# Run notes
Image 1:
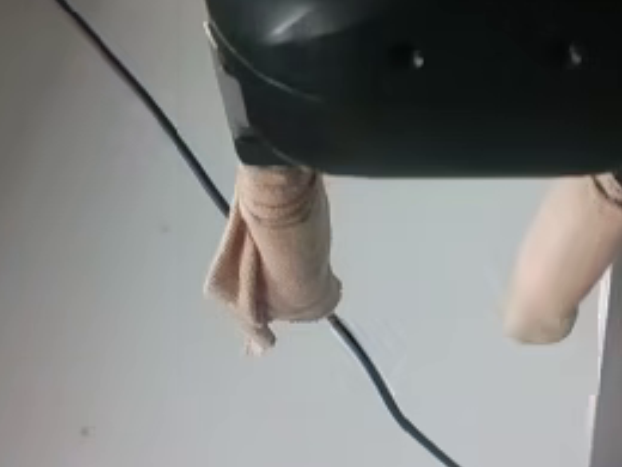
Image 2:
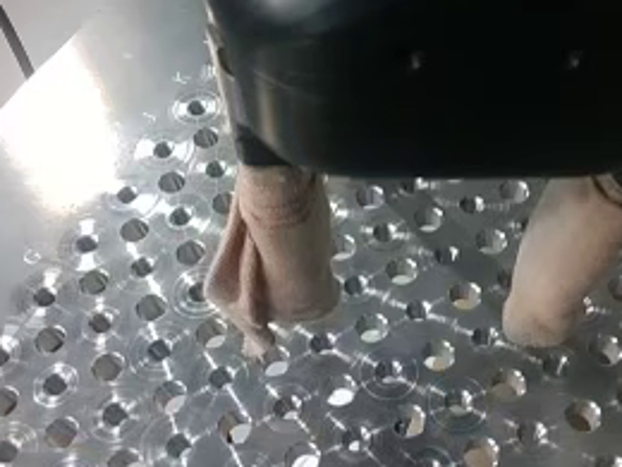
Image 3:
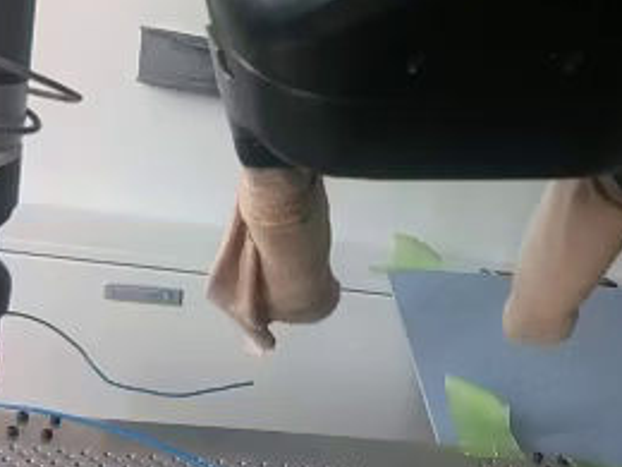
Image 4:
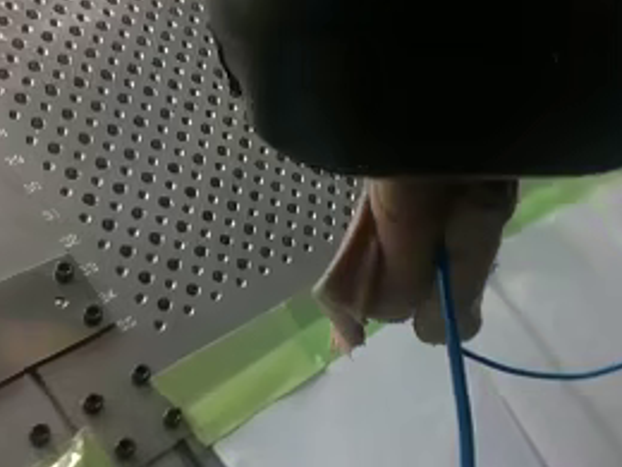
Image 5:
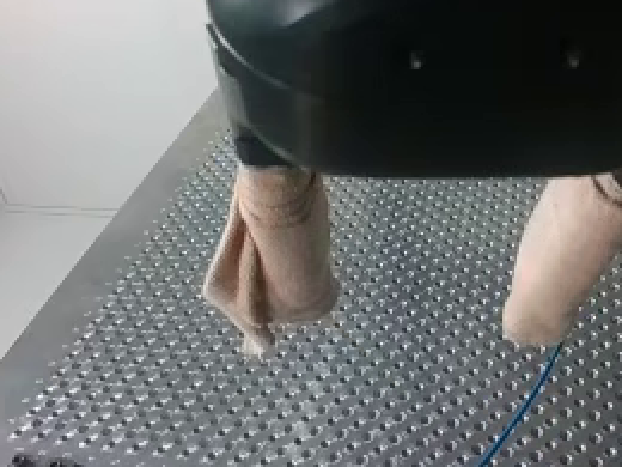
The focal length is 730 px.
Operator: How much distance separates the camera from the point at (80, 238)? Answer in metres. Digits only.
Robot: 2.01
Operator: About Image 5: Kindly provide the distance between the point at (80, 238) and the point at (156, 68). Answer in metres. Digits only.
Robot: 0.56
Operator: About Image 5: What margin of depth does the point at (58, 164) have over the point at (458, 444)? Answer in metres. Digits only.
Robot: 1.49
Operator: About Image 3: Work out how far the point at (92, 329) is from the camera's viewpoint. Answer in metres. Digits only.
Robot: 1.17
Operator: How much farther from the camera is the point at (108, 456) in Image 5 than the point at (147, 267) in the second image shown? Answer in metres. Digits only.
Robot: 0.33
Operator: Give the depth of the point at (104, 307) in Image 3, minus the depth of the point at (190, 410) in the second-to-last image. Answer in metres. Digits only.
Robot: 0.75
